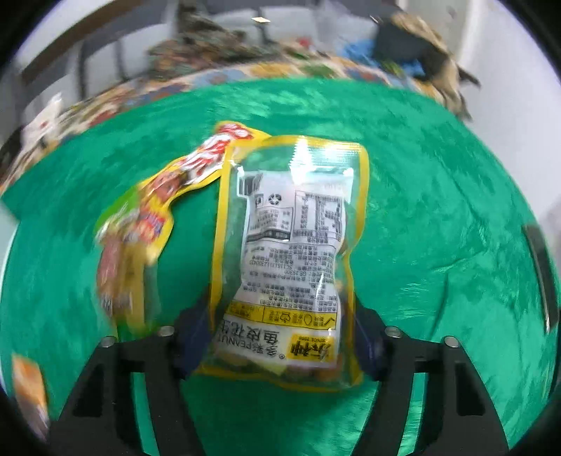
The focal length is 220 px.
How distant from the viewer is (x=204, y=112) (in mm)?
263

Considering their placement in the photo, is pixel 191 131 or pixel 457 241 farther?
pixel 191 131

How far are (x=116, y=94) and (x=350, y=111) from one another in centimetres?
94.1

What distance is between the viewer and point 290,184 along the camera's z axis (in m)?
0.135

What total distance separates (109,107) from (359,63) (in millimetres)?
1043

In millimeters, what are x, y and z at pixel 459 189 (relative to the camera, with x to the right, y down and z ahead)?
(224, -57, 197)

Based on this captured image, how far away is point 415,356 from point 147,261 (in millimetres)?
160

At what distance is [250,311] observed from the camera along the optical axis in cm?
10.6

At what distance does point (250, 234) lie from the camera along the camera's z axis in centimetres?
12.6

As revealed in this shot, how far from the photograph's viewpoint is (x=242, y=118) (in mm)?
249

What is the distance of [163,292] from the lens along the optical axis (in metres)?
0.130

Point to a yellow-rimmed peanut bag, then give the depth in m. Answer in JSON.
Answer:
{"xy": [290, 228], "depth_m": 0.123}

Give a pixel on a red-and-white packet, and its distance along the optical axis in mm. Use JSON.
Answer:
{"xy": [217, 150], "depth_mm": 168}

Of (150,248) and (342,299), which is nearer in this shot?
(342,299)

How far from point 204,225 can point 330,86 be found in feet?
1.137

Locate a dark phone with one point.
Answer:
(540, 274)

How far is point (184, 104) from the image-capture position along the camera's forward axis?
0.286m

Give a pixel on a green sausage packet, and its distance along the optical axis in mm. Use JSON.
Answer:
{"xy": [133, 245], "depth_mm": 130}

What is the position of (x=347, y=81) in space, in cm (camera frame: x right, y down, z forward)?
(14.1, -31.2, 34.8)

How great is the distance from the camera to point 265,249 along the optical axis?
0.393 ft

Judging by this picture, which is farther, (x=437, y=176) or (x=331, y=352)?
(x=437, y=176)
